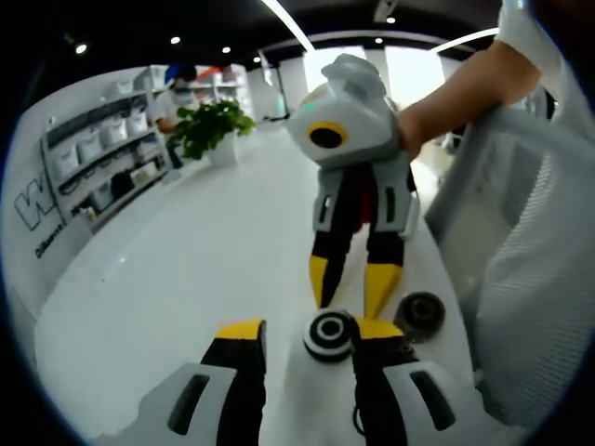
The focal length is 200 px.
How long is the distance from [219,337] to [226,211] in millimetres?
322

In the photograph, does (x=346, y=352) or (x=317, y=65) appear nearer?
(x=346, y=352)

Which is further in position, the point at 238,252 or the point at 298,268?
the point at 238,252

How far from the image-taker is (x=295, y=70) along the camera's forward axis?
368.2 centimetres

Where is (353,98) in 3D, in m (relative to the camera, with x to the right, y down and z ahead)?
(0.032, -0.083, 0.104)

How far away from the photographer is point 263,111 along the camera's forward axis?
415.1 cm

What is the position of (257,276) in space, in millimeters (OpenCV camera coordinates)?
(-53, 54, 213)

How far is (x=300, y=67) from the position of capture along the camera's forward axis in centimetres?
362.2

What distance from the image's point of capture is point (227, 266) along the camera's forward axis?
0.236 m

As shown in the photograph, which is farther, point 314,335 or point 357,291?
point 357,291

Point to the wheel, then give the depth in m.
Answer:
(332, 335), 0.125 m

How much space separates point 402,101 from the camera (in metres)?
3.562

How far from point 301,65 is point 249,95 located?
147.4 cm

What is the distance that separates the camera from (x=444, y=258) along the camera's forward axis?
203mm

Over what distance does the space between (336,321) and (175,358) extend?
16.1 centimetres

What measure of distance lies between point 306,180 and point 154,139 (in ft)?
9.281

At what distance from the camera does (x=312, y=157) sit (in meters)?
0.156

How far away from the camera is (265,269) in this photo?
22.1cm
